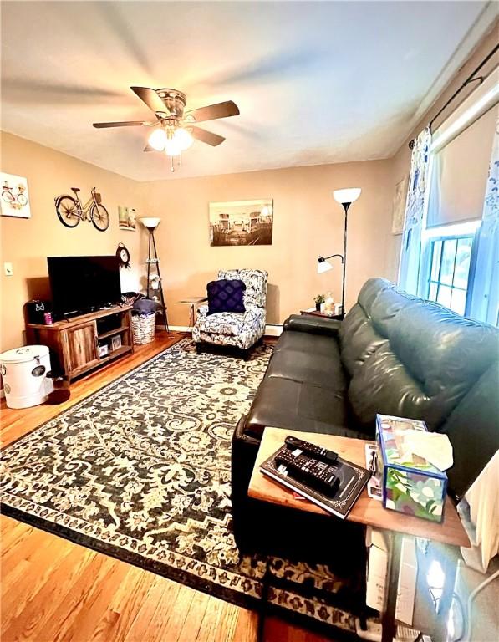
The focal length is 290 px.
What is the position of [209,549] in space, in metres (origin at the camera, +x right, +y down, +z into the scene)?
(-0.18, 1.03, 1.30)

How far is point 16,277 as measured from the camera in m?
2.84

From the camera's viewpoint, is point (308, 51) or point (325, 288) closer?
point (308, 51)

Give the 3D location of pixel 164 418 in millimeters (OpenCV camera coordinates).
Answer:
(-679, 776, 2318)

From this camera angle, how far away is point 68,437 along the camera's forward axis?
208 cm

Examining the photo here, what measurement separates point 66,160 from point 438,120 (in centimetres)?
363

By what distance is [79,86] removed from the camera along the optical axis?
77.4 inches

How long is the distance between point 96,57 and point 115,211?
2630mm

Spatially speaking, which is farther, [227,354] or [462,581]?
[227,354]

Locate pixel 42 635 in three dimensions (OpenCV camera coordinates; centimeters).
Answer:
(-73, 111, 102)

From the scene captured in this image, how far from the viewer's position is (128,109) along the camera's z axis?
7.67 ft

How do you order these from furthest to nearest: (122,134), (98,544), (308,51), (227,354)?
1. (227,354)
2. (122,134)
3. (308,51)
4. (98,544)

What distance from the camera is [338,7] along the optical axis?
1341 millimetres

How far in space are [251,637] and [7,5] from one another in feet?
9.11

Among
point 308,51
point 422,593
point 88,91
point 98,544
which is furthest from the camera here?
point 88,91

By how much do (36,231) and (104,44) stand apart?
2.07m

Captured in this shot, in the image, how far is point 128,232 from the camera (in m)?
4.40

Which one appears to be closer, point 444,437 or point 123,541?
point 444,437

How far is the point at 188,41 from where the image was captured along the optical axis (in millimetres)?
1562

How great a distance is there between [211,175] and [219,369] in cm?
287

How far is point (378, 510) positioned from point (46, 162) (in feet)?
13.1

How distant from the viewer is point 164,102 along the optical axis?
1.99m

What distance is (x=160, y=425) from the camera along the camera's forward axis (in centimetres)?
223
